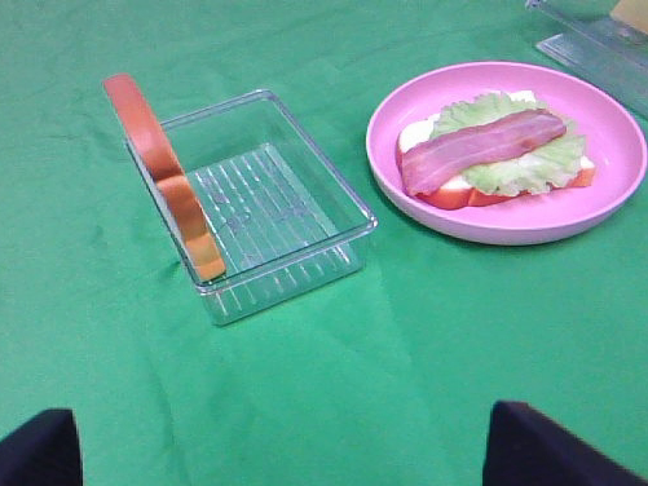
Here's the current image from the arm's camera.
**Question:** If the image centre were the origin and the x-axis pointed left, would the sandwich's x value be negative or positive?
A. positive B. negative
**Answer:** B

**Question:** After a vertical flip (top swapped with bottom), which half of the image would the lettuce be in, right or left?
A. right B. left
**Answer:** A

